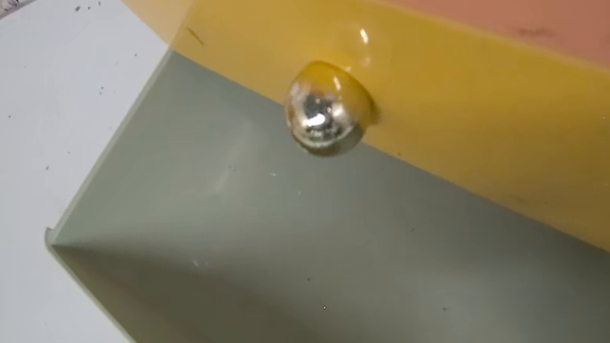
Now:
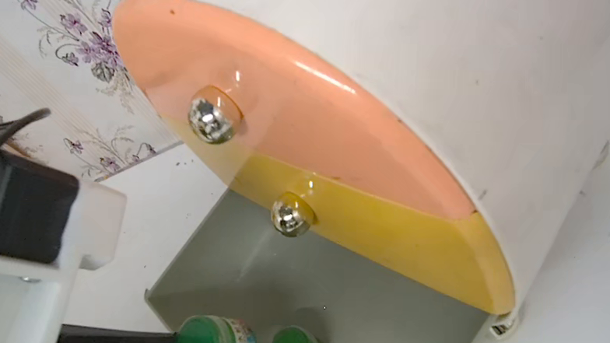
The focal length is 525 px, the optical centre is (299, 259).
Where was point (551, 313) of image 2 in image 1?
out of view
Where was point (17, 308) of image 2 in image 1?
moved
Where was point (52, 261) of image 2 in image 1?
moved
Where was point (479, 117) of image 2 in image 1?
out of view
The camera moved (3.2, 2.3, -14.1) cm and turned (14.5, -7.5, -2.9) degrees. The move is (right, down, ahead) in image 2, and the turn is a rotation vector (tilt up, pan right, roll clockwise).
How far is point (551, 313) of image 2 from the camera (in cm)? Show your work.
Match in image 1: out of view, so can't triangulate
Depth by eye ≈ 32.8 cm
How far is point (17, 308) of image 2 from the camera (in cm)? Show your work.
Match in image 1: it moved, so can't triangulate
Depth by eye ≈ 19.6 cm
